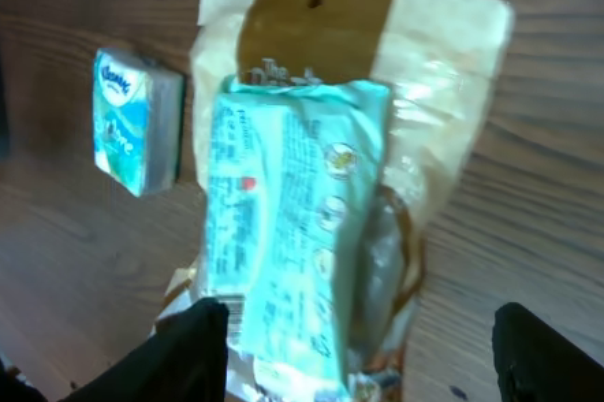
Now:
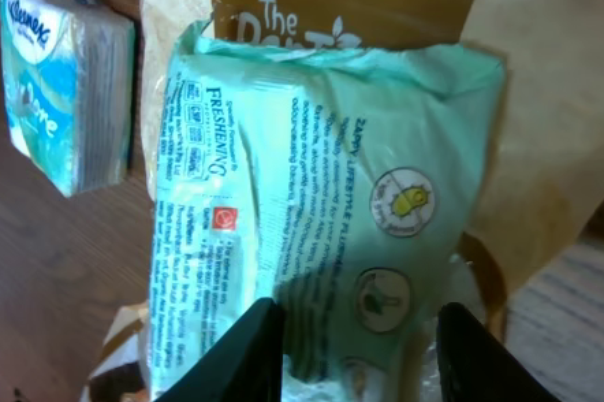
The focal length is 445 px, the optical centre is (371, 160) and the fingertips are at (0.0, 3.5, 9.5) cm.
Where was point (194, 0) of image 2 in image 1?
[226, 62]
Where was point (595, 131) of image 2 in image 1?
[443, 121]
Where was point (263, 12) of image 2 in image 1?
[265, 67]
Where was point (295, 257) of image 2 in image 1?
[286, 198]
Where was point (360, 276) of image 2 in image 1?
[319, 203]
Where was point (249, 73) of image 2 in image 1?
[259, 100]
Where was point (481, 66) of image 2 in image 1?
[378, 90]
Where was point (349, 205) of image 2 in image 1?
[312, 165]
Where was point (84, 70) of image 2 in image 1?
[152, 108]
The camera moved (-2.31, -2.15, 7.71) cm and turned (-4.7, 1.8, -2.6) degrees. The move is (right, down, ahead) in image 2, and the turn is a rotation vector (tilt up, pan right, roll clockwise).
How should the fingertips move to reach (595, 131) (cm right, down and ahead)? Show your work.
Same point in image 1: (443, 121)
Lens distortion: small
Without the rotation = (443, 121) rotated by (4.7, -1.8, 2.6) degrees = (432, 87)
Shift in x = 432 − 595 = -163 px
Pixels from centre = 432 − 371 = 61 px
Depth = (focal length × move right − pixels from centre × move ahead) / shift = (445 × (-2.31) − 61 × 7.71) / (-163) = (-1027.95 − 470.31) / (-163) = -1498.26 / (-163) = 9.2 cm
Right of the camera = (x − centre x) × depth / focal length = (595 − 371) × 9.2 / 445 = 4.6 cm
Down from the camera = (y − centre y) × depth / focal length = (131 − 160) × 9.2 / 445 = -0.6 cm
Offset = (right, down, depth) − fingertips = (4.6, -0.6, 9.2) − (0.0, 3.5, 9.5) = (4.6, -4.1, -0.3) cm
Would closing now pinch that exact spot? no
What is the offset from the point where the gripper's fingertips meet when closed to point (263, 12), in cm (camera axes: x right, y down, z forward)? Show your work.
Same point in image 1: (265, 67)
Lens distortion: small, but the parallax is too slight for a reliable depth
Depth ≈ 11.1 cm
Right of the camera = (x − centre x) × depth / focal length = (263 − 371) × 11.1 / 445 = -2.7 cm
Down from the camera = (y − centre y) × depth / focal length = (12 − 160) × 11.1 / 445 = -3.7 cm
Offset = (right, down, depth) − fingertips = (-2.7, -3.7, 11.1) − (0.0, 3.5, 9.5) = (-2.7, -7.2, 1.6) cm
Would closing now pinch that exact spot? no
